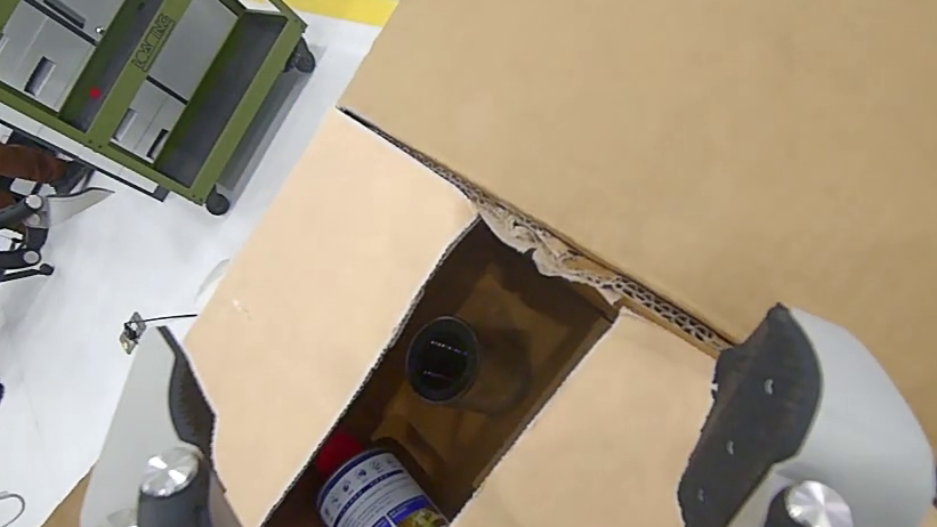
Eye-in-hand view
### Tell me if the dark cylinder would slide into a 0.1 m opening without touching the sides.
yes

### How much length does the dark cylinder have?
approximately 0.08 m

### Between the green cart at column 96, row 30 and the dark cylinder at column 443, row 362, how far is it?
approximately 1.75 m

